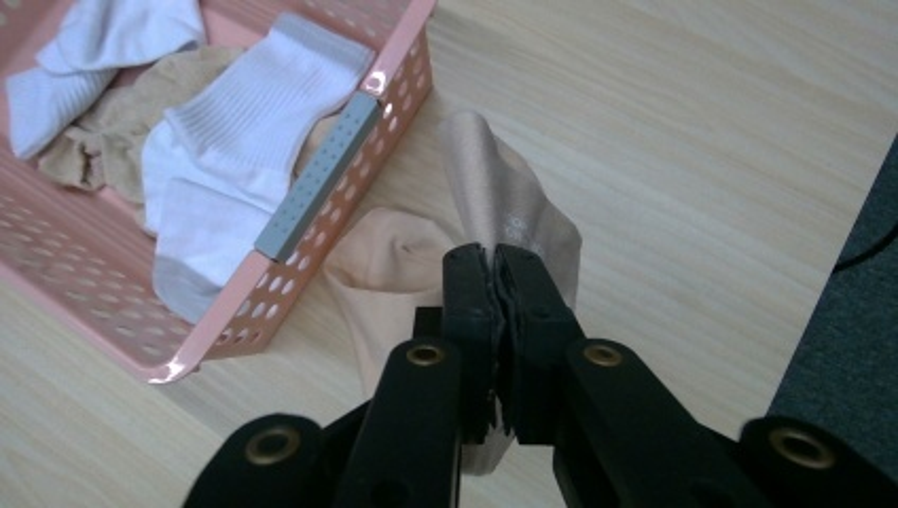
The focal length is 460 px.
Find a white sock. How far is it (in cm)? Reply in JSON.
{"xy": [212, 223], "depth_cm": 25.8}
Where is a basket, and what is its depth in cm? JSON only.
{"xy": [77, 248], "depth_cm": 25.4}
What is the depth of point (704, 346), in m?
0.240
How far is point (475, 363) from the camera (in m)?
0.080
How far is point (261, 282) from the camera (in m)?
0.214
